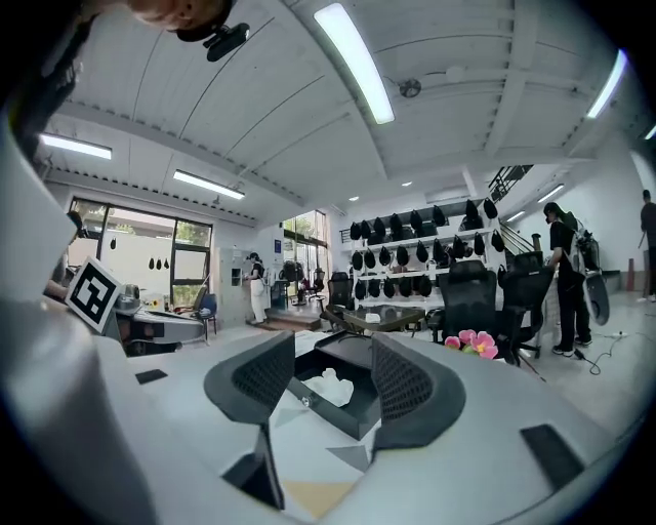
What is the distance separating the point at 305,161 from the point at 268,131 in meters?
0.778

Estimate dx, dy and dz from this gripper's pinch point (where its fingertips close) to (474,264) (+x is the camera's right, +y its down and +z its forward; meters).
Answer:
(1.242, -0.010, 0.951)

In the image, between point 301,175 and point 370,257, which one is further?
point 301,175

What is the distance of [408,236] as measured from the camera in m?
1.994

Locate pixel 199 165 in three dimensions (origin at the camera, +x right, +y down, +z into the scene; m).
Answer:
(-1.985, -1.416, 1.725)

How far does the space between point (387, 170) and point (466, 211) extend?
155.0 cm

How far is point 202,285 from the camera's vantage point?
3.212 m

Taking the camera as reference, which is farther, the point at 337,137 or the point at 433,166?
the point at 433,166

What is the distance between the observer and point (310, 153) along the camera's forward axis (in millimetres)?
2075

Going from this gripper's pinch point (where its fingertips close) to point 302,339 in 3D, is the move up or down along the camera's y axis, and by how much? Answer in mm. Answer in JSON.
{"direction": "down", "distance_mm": 286}

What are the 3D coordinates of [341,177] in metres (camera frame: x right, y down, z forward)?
(0.215, -1.538, 2.747)

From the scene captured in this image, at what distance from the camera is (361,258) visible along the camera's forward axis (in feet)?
6.920

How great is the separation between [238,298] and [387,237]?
349.2 centimetres

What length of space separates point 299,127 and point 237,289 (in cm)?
349.0

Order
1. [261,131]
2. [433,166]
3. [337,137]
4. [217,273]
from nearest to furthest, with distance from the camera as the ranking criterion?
[261,131], [337,137], [433,166], [217,273]

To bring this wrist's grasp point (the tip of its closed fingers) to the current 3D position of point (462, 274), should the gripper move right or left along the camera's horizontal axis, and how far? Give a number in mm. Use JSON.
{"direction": "right", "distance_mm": 1154}

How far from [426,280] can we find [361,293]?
34.14 inches

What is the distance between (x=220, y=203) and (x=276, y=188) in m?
1.584

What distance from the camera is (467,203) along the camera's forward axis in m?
1.475

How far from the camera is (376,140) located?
6.078 ft

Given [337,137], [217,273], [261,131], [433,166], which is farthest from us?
[217,273]

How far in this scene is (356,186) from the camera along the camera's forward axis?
114.25 inches

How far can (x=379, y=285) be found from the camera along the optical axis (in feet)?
6.639

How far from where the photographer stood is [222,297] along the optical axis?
3.059m

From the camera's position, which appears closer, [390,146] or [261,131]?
[261,131]

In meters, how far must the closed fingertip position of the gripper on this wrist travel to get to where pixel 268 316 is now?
3.906

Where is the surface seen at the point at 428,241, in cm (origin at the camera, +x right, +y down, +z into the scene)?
(122.0, -21.8, 173.6)
